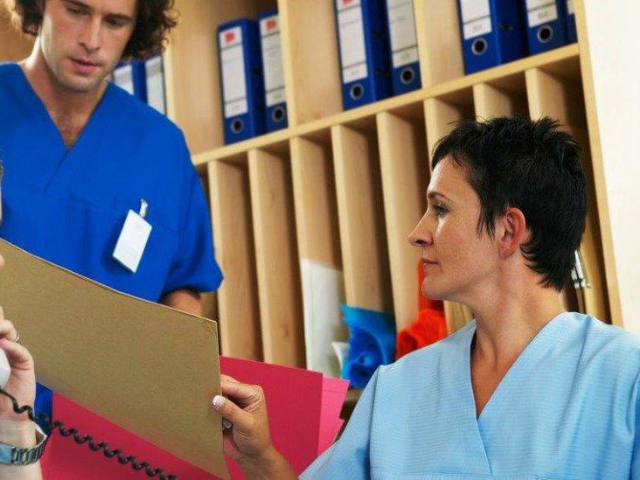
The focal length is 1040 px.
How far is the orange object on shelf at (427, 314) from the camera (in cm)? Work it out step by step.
Edges: (422, 264), (395, 357)
Real size ≈ 21.8 cm
Size in the image = √((422 − 395)² + (357 − 264)²) = 97 px
Depth = focal length × real size ÷ size in the image = 1040 × 21.8 ÷ 97 = 233.7 cm
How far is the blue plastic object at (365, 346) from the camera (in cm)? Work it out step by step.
Edges: (361, 307), (362, 388)
Real size ≈ 19.2 cm
Size in the image = √((362 − 361)² + (388 − 307)²) = 81 px
Depth = focal length × real size ÷ size in the image = 1040 × 19.2 ÷ 81 = 246.5 cm
